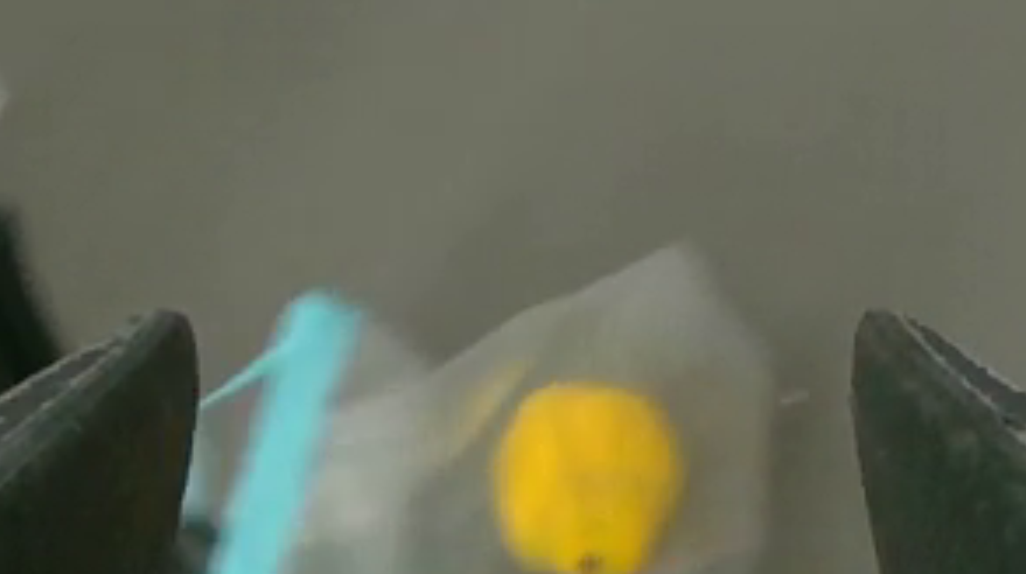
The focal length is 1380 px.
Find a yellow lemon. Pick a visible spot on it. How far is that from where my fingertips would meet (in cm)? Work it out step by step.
Where the fingertips would meet: at (522, 335), depth ~ 14.9 cm
Yellow lemon: at (593, 453), depth ~ 47.3 cm
Forward = object depth - fingertip depth = 47.3 - 14.9 = 32.4 cm
Right of the fingertips ~ 1.6 cm
Down from the fingertips ~ 8.5 cm
Straight-line distance = sqrt(forward**2 + right**2 + down**2) = sqrt(32.4**2 + 1.6**2 + 8.5**2) = 33.5 cm
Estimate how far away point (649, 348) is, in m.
0.54
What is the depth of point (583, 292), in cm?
55.3
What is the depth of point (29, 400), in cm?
11.2
